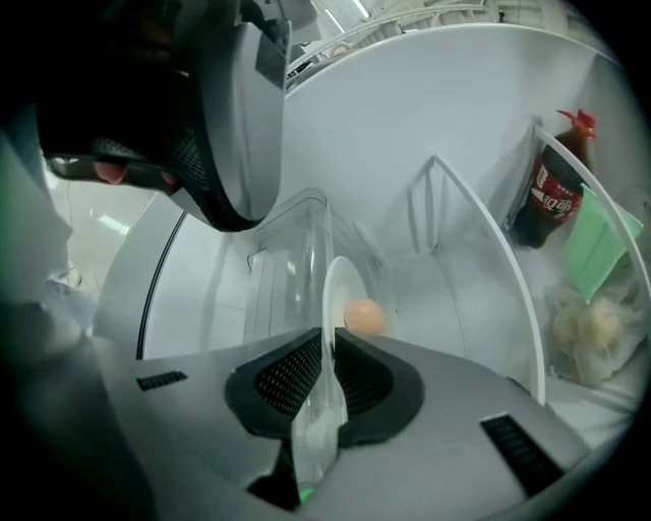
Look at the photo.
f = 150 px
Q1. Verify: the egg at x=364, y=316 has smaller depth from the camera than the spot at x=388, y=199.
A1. Yes.

